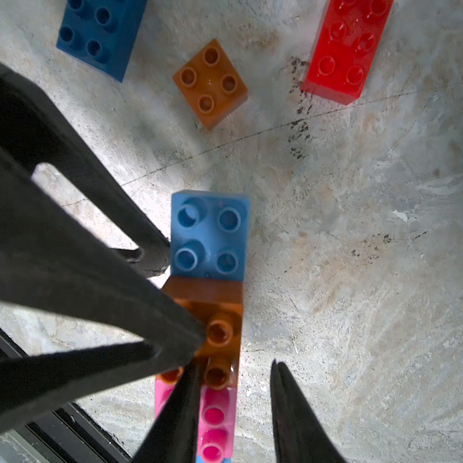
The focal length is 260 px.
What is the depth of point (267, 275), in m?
0.189
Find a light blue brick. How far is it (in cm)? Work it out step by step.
Location: (208, 216)
Opposite edges: (204, 277), (212, 193)
Span in pixels = √((212 - 204)² + (277 - 193)²) = 84 px
Physical span ≈ 3.1 cm
Distance = focal length × physical span / span in pixels = 260 × 3.1 / 84 = 9.6 cm
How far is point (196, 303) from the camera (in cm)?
8.9
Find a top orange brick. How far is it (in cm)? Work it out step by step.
Location: (213, 89)
Opposite edges: (187, 101), (234, 68)
Span in pixels = √((234 - 187)² + (101 - 68)²) = 57 px
Physical span ≈ 3.1 cm
Distance = focal length × physical span / span in pixels = 260 × 3.1 / 57 = 14.1 cm
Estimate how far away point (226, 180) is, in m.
0.175
